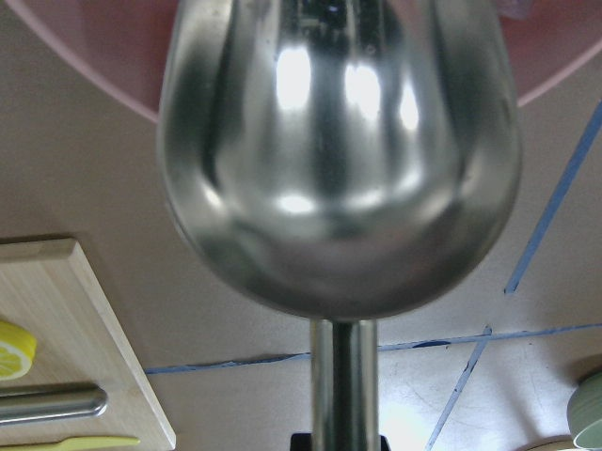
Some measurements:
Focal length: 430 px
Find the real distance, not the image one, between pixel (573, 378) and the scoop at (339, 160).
Around 583 mm
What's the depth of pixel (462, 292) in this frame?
Around 383 mm
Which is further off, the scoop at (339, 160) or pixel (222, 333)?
Pixel (222, 333)
